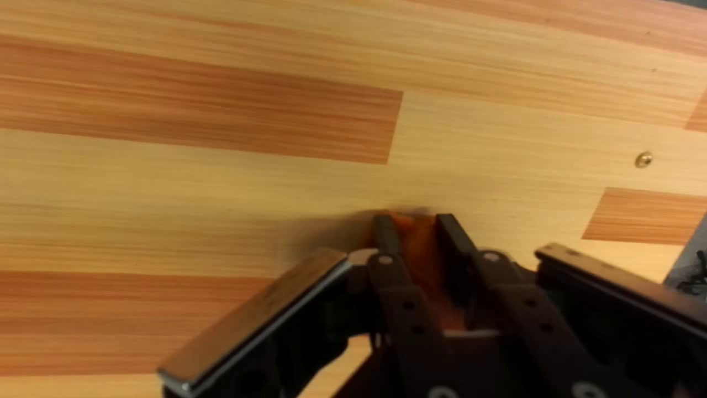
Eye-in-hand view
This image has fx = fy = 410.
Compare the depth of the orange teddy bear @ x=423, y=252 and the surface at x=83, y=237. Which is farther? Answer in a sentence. As for the orange teddy bear @ x=423, y=252 and the surface at x=83, y=237, the farther away is the surface at x=83, y=237.
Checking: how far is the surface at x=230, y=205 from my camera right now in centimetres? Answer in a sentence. In camera coordinates, the surface at x=230, y=205 has a depth of 16.1cm.
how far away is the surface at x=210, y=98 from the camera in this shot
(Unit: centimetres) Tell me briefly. The depth at the surface at x=210, y=98 is 14.1cm.
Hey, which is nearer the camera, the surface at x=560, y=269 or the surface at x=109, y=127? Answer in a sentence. Between the surface at x=560, y=269 and the surface at x=109, y=127, the one that comes first in depth is the surface at x=560, y=269.
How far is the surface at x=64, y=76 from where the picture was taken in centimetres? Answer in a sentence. The range from the camera to the surface at x=64, y=76 is 13.2cm.
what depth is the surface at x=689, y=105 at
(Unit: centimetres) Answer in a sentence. The camera sees the surface at x=689, y=105 at a depth of 17.0cm.
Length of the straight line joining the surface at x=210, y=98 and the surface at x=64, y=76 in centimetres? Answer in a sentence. The distance from the surface at x=210, y=98 to the surface at x=64, y=76 is 4.6cm.
